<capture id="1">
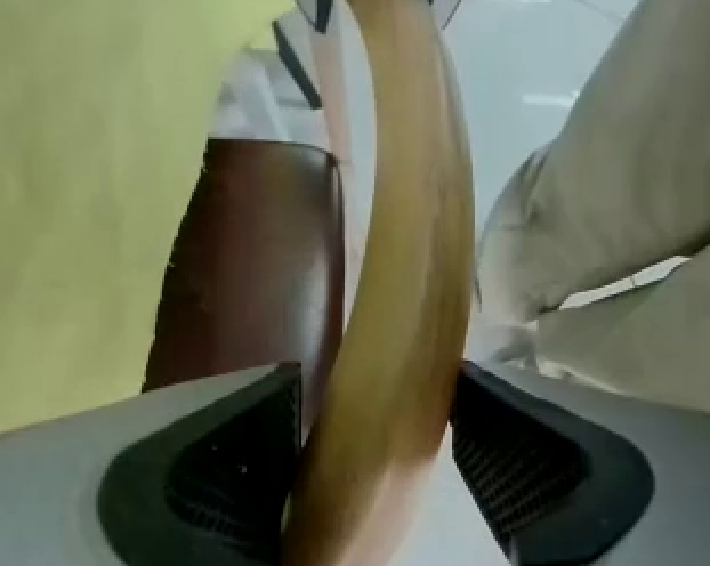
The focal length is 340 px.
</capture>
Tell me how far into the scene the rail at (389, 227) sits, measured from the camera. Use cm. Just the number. 8.7
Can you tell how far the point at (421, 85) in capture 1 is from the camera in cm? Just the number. 9.2
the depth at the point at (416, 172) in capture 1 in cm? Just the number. 8.7
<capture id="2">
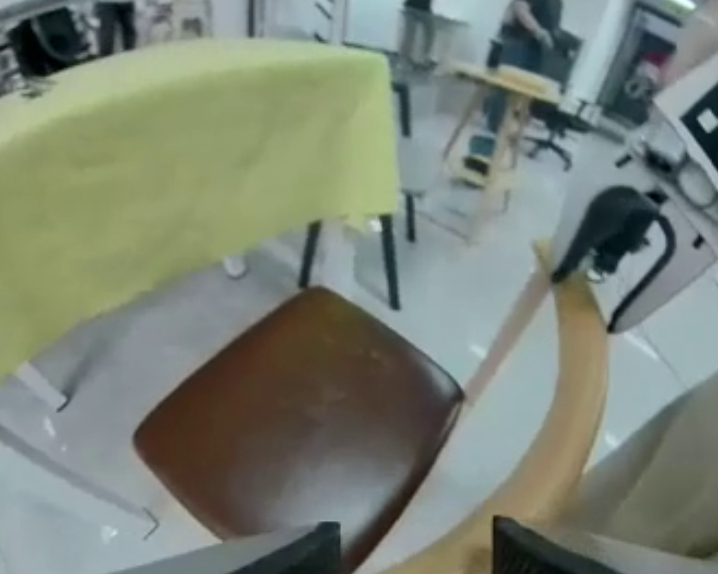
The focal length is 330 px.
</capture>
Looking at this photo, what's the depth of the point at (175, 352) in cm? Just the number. 97.4
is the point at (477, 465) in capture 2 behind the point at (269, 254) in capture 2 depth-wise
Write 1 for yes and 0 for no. 0
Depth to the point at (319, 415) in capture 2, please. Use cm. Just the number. 41.1
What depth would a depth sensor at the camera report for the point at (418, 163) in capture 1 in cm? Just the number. 8.8
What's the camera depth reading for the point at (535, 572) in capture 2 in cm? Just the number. 5.2
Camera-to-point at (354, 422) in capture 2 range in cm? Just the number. 40.7
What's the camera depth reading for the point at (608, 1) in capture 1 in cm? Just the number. 97.7
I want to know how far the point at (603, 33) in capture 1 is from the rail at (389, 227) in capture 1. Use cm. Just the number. 160.2
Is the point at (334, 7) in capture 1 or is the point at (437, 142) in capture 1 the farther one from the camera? point at (334, 7) in capture 1
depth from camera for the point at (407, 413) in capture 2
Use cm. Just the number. 42.3
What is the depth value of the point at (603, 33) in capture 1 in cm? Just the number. 94.1
